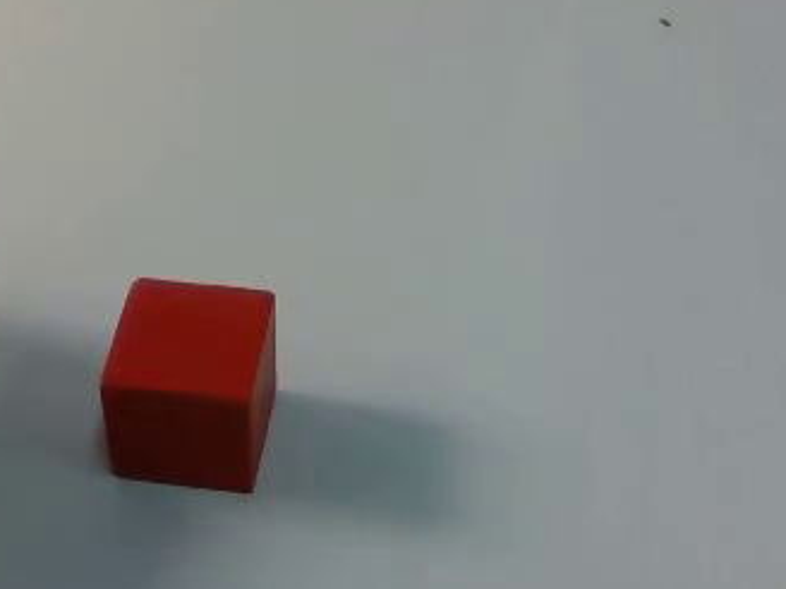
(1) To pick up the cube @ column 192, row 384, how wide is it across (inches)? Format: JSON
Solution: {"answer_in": 2.3}
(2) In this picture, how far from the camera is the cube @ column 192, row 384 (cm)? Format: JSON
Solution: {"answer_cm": 46.0}
